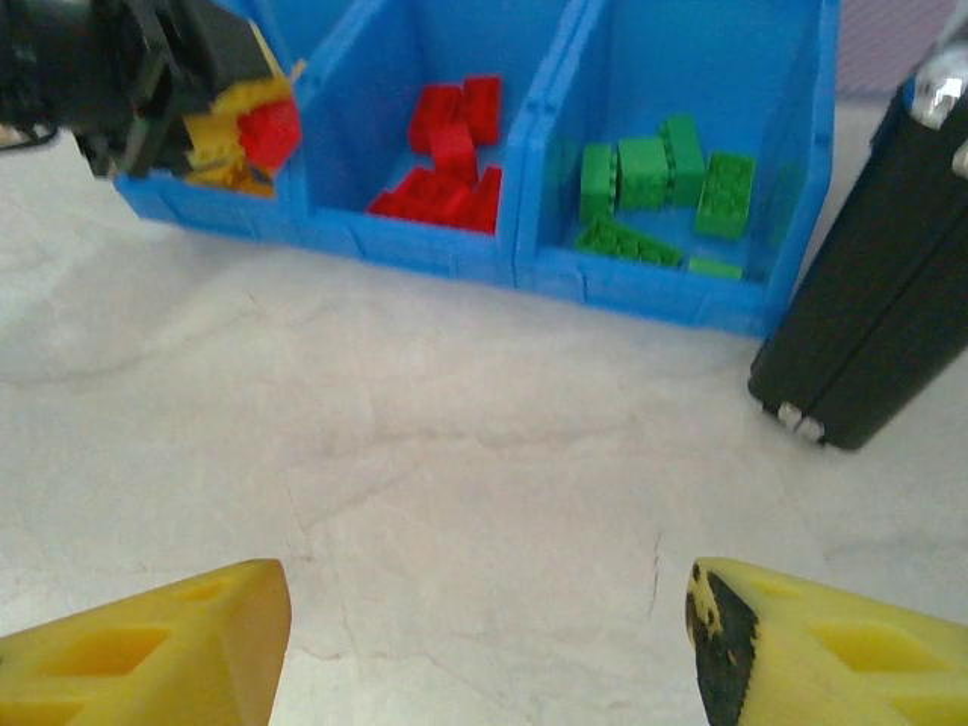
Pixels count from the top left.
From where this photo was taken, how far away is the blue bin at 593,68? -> Around 40.0cm.
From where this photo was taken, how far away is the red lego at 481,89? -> Around 48.8cm.
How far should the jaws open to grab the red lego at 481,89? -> Just about 3.1cm.
